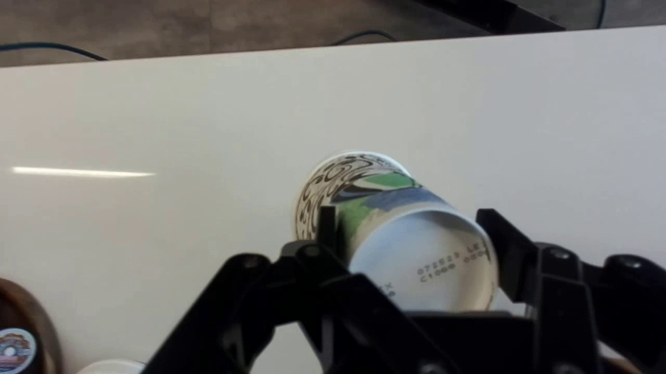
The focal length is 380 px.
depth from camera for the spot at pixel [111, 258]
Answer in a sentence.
Looking through the camera, the spot at pixel [111, 258] is about 44.4 centimetres away.

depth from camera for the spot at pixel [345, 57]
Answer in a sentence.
Looking through the camera, the spot at pixel [345, 57] is about 33.9 centimetres away.

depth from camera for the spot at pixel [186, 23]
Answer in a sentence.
Looking through the camera, the spot at pixel [186, 23] is about 138.2 centimetres away.

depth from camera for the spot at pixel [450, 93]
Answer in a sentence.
Looking through the camera, the spot at pixel [450, 93] is about 31.7 centimetres away.

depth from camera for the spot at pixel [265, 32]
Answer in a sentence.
Looking through the camera, the spot at pixel [265, 32] is about 129.7 centimetres away.

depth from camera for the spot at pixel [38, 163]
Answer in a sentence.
Looking through the camera, the spot at pixel [38, 163] is about 46.1 centimetres away.

